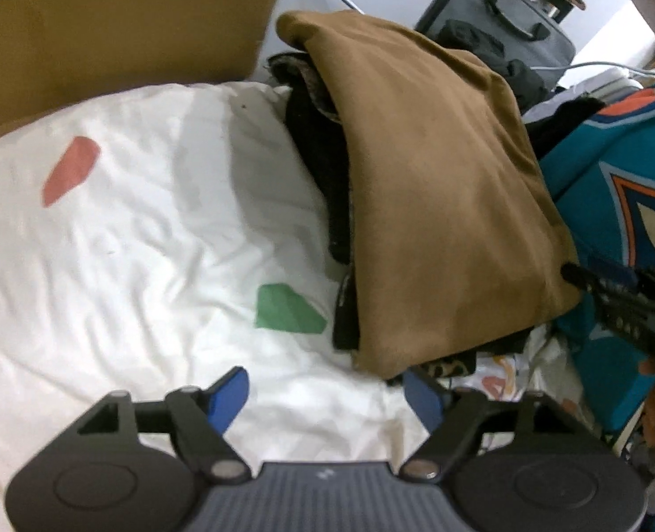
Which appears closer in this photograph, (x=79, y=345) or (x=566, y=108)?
(x=79, y=345)

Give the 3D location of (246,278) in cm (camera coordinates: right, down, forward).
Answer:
(-5.8, 0.8, 23.0)

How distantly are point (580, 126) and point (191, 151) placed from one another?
372 mm

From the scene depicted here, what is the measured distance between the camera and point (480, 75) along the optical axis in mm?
290

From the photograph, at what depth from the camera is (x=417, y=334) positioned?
210 mm

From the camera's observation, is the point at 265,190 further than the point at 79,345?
Yes

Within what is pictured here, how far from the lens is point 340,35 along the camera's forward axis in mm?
211

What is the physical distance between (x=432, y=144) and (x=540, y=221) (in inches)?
5.70

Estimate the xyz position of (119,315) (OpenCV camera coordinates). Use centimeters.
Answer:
(-14.5, 3.2, 19.4)

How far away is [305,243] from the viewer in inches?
9.81

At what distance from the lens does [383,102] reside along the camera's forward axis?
20.2 cm

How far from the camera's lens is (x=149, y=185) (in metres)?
0.229

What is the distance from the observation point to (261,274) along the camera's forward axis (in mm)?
232

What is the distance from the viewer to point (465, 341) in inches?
8.88

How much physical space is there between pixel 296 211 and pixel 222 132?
0.341 ft

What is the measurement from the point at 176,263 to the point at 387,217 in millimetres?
150

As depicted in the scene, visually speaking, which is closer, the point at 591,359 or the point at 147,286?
the point at 147,286
